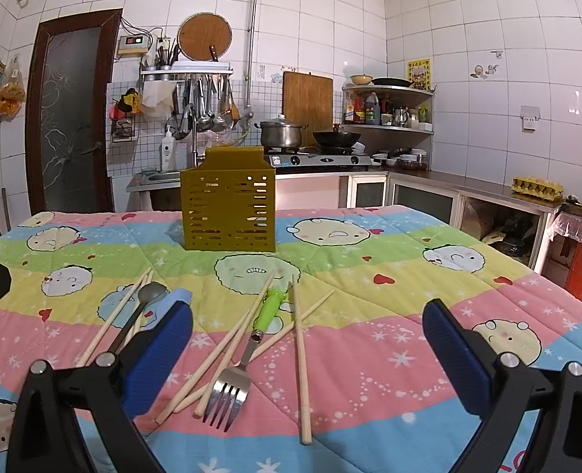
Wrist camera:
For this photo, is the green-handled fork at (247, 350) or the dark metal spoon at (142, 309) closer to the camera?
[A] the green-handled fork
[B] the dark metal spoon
[A]
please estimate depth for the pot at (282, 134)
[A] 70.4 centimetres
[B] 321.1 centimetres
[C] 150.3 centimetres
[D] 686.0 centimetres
[C]
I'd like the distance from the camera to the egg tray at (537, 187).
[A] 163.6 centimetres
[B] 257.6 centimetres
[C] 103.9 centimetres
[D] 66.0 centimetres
[C]
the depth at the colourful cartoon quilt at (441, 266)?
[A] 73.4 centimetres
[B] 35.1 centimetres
[B]
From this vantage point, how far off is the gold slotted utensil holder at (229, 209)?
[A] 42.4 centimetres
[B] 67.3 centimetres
[A]
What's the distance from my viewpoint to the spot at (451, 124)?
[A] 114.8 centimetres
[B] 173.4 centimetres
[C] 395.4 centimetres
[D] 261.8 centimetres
[B]
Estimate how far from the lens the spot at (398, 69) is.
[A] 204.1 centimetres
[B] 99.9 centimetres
[A]
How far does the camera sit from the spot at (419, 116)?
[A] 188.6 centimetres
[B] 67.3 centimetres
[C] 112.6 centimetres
[A]
